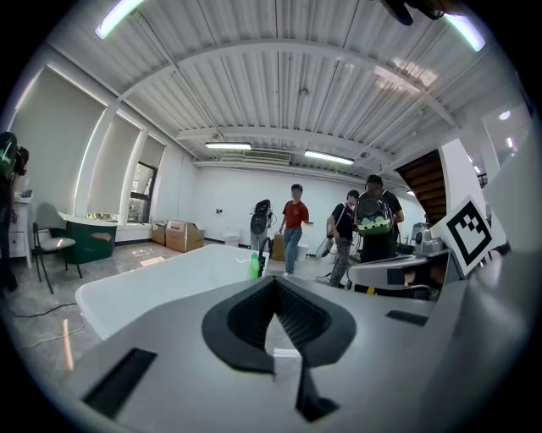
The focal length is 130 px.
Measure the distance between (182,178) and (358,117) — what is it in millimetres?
4466

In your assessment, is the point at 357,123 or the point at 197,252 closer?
the point at 197,252

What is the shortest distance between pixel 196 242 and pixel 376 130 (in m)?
4.393

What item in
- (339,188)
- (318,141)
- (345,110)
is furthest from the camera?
(339,188)

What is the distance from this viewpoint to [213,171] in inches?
154.74

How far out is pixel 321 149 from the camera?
2.764 metres

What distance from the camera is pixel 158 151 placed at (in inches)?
93.59

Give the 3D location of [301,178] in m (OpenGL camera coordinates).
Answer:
(0.908, 1.165, -3.744)

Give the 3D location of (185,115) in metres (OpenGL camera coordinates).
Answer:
(-1.739, 2.061, -1.904)

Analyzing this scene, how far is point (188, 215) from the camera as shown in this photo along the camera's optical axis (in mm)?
3692

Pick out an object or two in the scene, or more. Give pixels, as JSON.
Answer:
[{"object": "small green bottle", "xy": [252, 265]}]

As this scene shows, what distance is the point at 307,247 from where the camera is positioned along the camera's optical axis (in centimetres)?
307.9

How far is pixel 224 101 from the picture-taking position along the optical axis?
1.653 m

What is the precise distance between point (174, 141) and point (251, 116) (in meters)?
2.375

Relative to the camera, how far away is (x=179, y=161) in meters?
3.074

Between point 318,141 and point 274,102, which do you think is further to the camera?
point 318,141

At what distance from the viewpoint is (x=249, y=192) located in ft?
12.532

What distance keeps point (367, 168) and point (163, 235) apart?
5.489 meters
